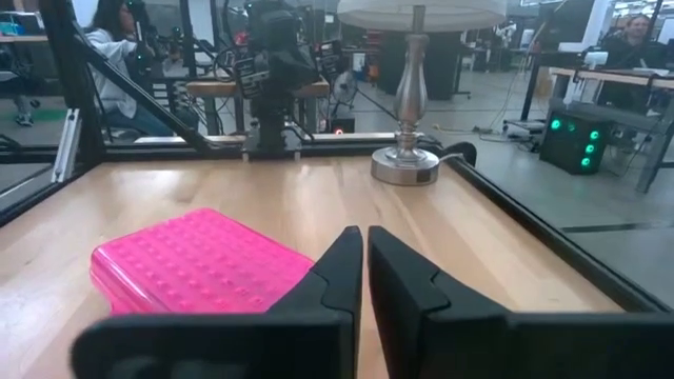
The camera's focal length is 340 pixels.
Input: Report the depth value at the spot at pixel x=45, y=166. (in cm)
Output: around 66.3 centimeters
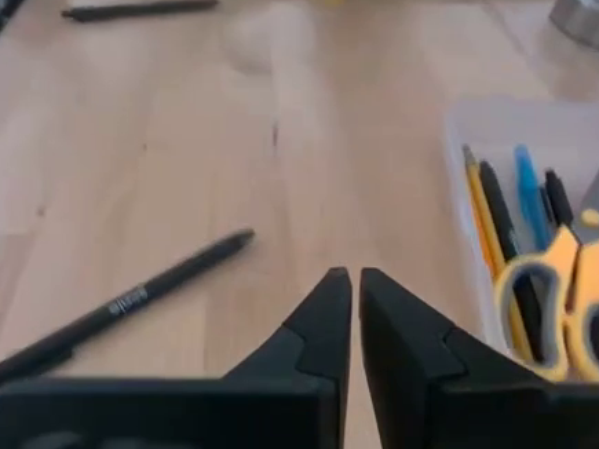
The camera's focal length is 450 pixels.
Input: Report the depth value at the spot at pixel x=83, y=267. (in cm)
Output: around 23.9 centimeters
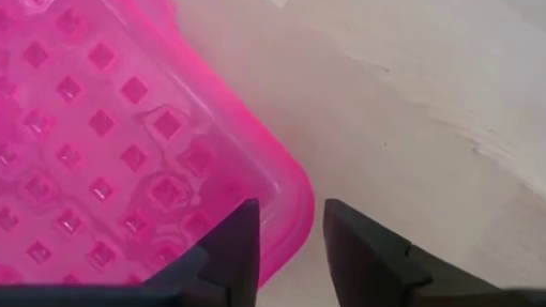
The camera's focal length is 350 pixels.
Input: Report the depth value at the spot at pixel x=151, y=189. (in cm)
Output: around 12.8 centimeters
